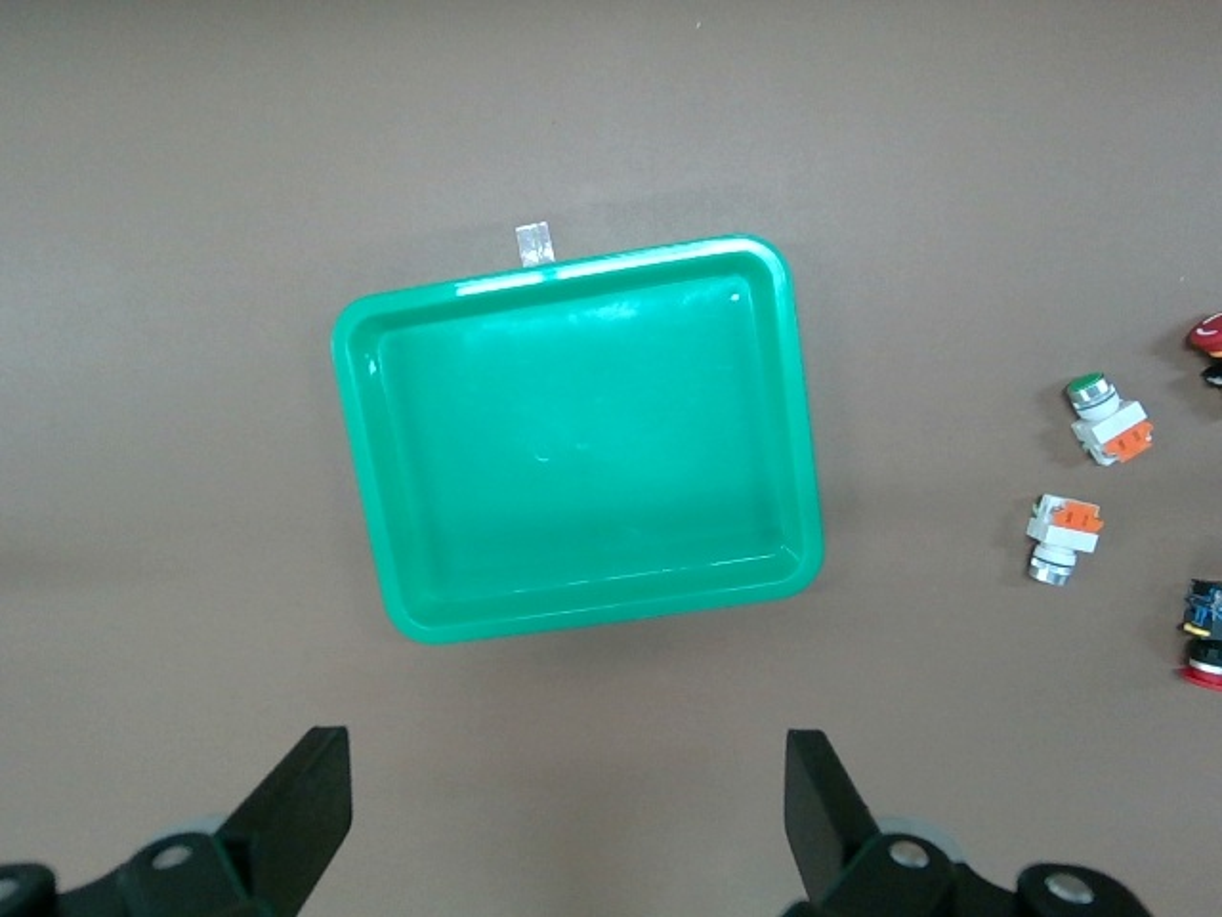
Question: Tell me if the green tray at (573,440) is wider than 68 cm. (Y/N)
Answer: N

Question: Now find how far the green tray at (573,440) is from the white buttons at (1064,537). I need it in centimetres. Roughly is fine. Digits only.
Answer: 37

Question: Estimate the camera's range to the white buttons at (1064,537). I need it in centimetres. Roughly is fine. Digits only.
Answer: 55

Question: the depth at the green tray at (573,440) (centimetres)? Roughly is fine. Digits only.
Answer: 57

